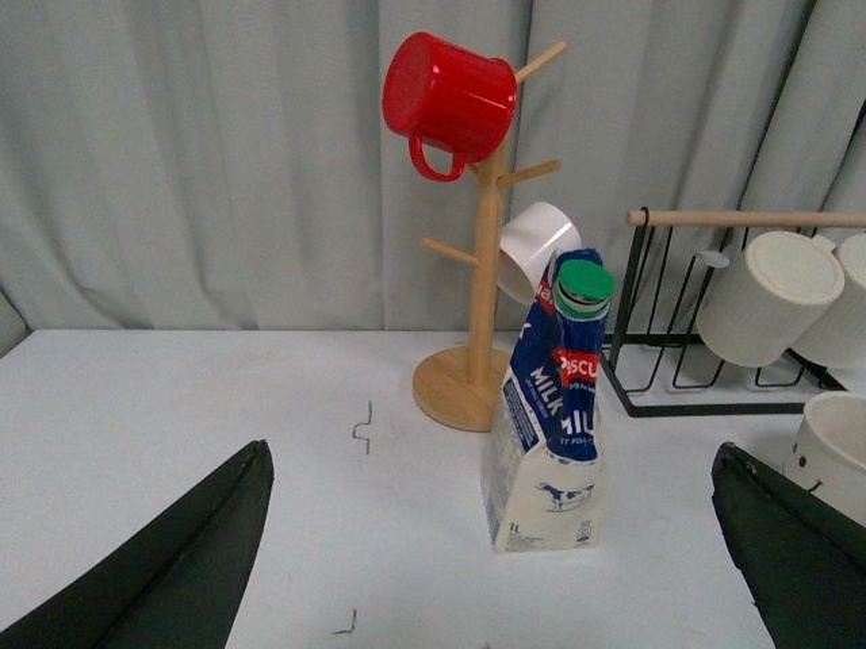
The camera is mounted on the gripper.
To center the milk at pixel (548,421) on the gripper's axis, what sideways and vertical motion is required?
Go 2.3 in to the right and 5.2 in down.
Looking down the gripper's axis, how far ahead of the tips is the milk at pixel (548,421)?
Close to 6.6 in.
